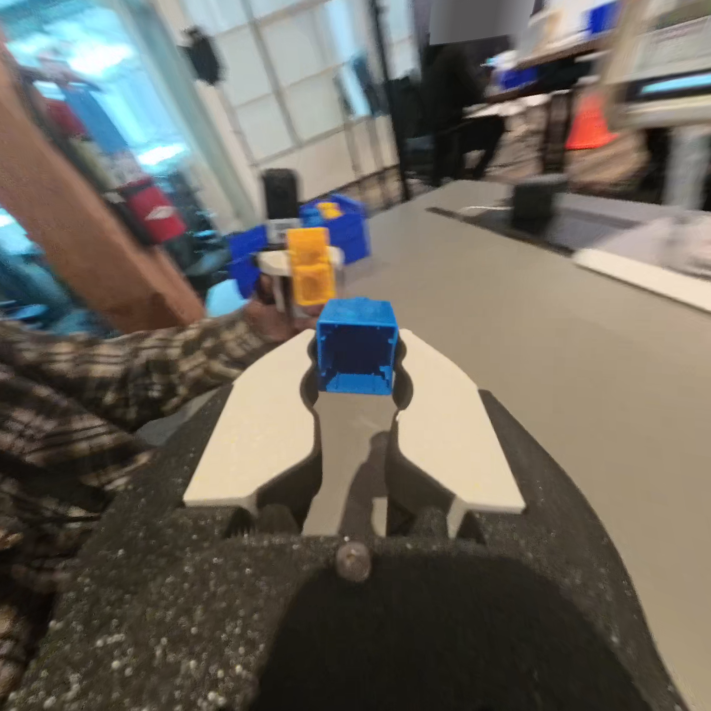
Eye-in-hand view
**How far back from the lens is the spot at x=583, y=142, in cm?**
roughly 294.9 cm

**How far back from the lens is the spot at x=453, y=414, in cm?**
roughly 8.4 cm

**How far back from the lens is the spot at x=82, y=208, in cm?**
roughly 64.9 cm

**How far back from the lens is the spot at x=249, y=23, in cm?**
roughly 364.5 cm

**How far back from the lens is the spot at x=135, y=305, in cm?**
roughly 78.5 cm

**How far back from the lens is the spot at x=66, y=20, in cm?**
roughly 302.9 cm

